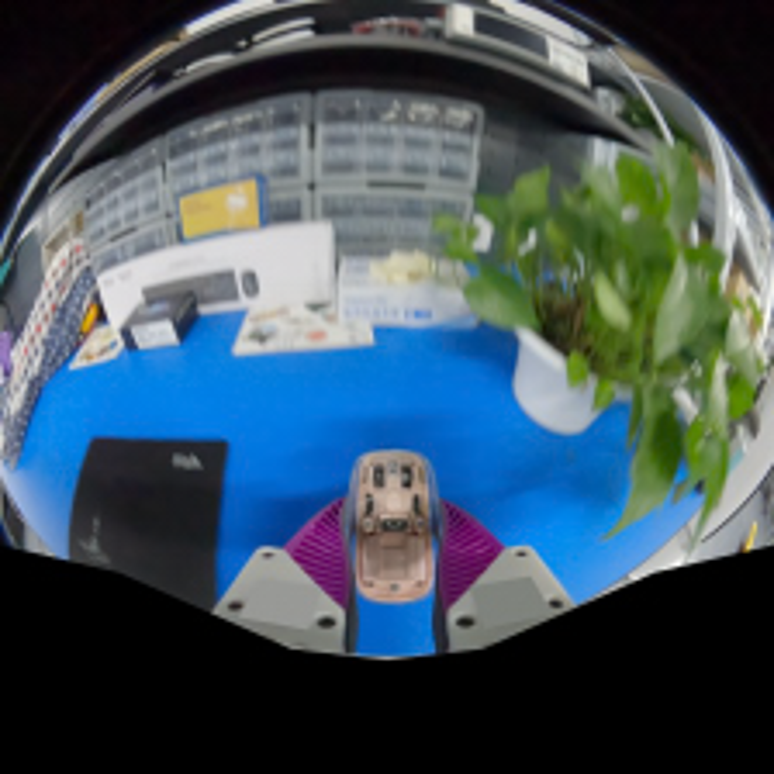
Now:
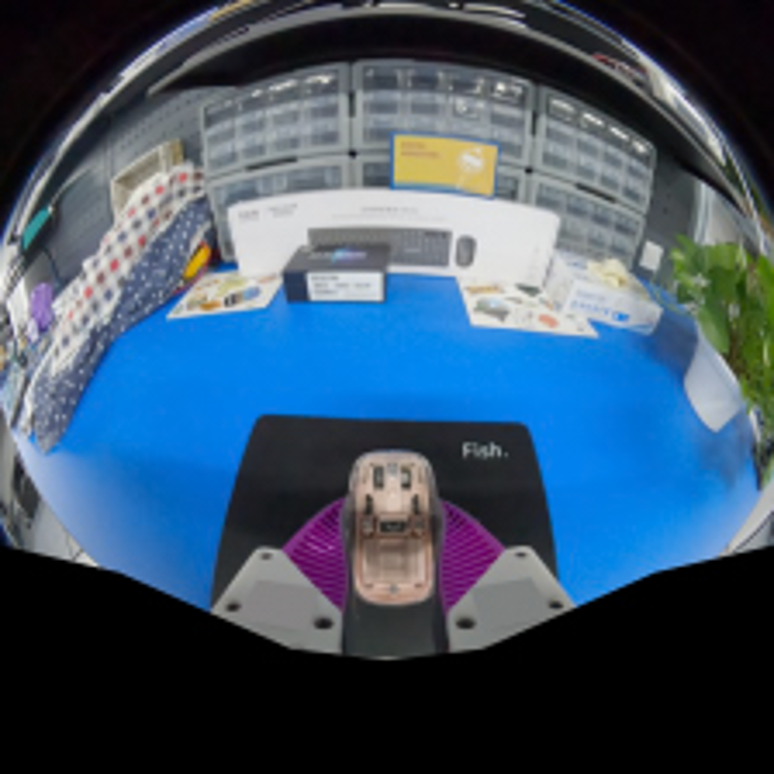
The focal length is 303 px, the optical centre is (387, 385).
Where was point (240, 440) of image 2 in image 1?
[83, 453]
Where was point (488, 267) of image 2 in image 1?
[274, 293]
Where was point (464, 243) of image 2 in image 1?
[248, 276]
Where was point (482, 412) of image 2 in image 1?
[201, 430]
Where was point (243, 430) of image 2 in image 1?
[85, 447]
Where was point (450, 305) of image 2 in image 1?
[231, 337]
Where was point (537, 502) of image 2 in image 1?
[211, 506]
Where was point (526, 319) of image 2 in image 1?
[291, 339]
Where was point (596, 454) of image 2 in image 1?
[293, 468]
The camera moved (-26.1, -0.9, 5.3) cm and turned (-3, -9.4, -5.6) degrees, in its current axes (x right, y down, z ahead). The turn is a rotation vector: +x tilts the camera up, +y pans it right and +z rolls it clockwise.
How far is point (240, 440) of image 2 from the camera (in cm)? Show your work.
Match in image 1: (83, 453)
Lens distortion: too large to triangulate
Depth by eye ~ 26.0 cm
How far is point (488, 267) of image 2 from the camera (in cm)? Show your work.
Match in image 1: (274, 293)
Lens distortion: too large to triangulate
Depth by eye ~ 44.4 cm
